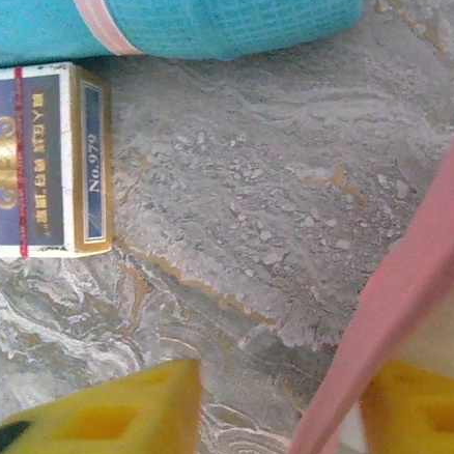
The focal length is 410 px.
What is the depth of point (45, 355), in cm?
15.1
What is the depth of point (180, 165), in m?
0.136
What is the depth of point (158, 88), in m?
0.136
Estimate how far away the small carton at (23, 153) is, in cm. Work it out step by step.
Actual span ≈ 5.9 cm
Edges: (23, 67), (23, 256)
Span in pixels = 256 − 67 = 189 px
Depth = focal length × actual span / span in pixels = 410 × 5.9 / 189 = 12.8 cm
